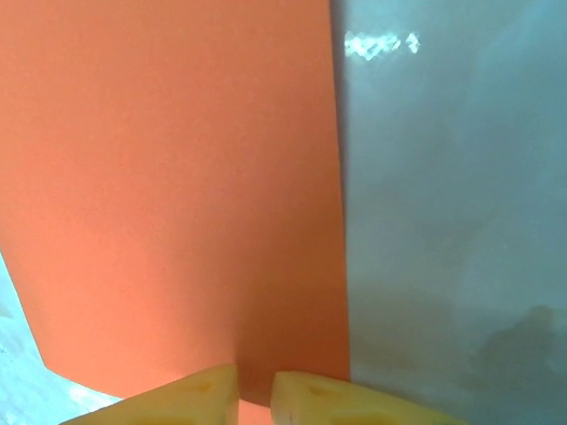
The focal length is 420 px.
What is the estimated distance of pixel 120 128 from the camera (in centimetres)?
7.8

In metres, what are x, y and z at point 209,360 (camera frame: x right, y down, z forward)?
(-0.016, 0.033, 0.091)

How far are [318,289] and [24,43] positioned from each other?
7.4 cm

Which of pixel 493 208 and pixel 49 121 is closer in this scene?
pixel 493 208

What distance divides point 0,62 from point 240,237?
0.063m

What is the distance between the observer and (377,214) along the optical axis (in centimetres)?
6.5

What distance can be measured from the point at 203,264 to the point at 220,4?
0.046 meters

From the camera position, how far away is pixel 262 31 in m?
0.061

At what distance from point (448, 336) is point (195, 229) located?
1.86 inches

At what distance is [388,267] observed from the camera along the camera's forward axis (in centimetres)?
6.7

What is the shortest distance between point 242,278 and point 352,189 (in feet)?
0.092

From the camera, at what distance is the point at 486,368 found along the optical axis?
66 mm

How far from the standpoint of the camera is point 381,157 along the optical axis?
61 millimetres

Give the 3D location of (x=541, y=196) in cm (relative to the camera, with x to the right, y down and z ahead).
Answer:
(3.3, -0.2, 5.5)

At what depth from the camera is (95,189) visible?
0.285ft

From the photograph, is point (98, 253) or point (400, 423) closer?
point (400, 423)

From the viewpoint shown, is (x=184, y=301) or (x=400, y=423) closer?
(x=400, y=423)

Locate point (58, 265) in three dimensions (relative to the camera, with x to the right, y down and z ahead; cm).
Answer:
(-5.7, 1.3, 10.3)

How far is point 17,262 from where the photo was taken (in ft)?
0.363

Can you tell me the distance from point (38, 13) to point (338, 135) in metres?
0.060

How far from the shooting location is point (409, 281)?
0.217 feet
